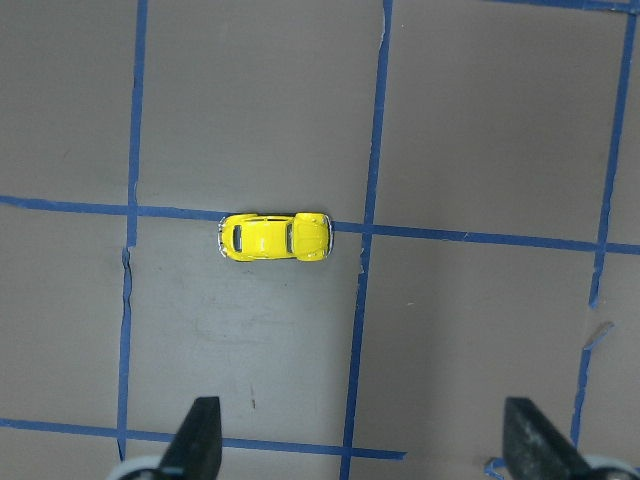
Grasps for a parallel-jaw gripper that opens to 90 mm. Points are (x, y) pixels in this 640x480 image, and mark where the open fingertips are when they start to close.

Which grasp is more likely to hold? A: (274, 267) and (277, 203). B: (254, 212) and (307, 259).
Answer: A

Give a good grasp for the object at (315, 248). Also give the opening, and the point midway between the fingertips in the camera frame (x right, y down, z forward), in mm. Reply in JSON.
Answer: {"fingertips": [[275, 206], [276, 265]], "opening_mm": 60, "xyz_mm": [-47, -6, 468]}

